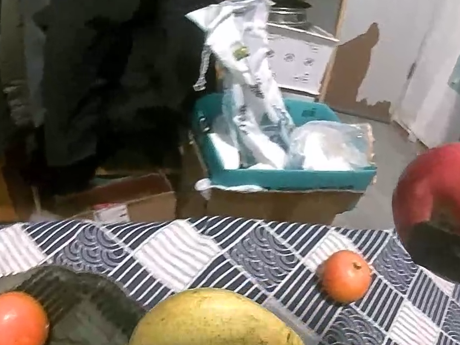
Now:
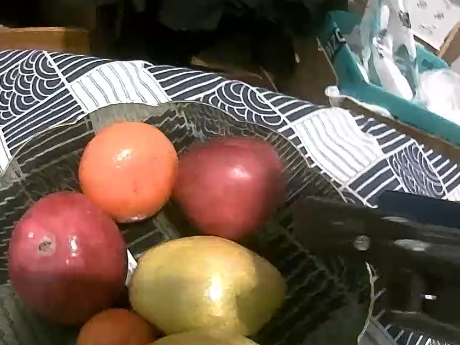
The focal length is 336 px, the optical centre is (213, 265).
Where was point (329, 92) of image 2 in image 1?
[199, 186]
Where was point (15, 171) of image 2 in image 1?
out of view
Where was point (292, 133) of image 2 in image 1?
[133, 261]
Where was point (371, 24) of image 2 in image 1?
[228, 105]
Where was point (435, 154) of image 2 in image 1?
[285, 225]
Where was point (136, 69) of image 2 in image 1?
[17, 233]
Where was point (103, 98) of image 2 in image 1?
out of view
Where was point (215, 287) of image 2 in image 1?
out of view
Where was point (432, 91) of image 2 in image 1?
[305, 147]
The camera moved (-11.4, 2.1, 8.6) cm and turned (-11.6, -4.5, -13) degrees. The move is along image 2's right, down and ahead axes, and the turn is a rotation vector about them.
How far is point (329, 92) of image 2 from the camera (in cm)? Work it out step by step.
In image 1: (199, 186)
Lens distortion: too large to triangulate
Estimated depth: about 44.0 cm
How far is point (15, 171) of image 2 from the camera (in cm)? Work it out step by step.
In image 1: out of view, so can't triangulate
Estimated depth: about 21.1 cm
